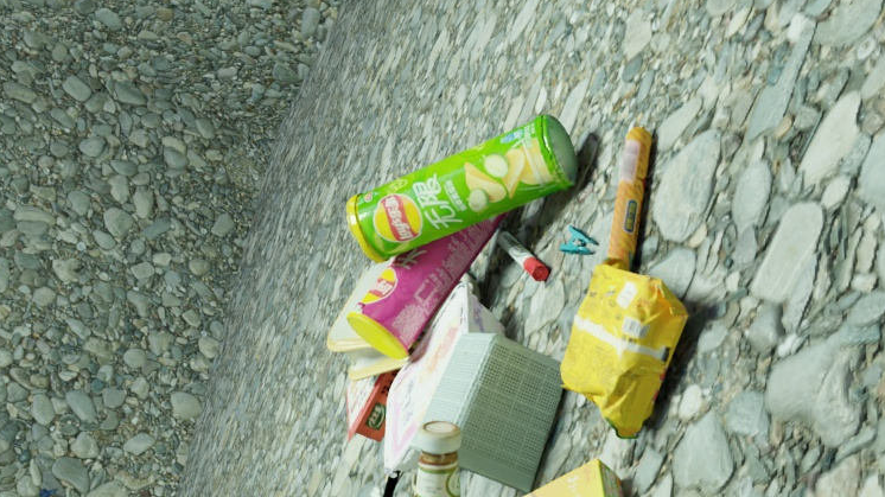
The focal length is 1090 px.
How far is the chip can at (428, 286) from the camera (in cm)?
111.3
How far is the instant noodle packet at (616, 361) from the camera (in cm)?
77.4
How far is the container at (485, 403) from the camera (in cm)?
90.2
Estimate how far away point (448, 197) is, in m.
0.994
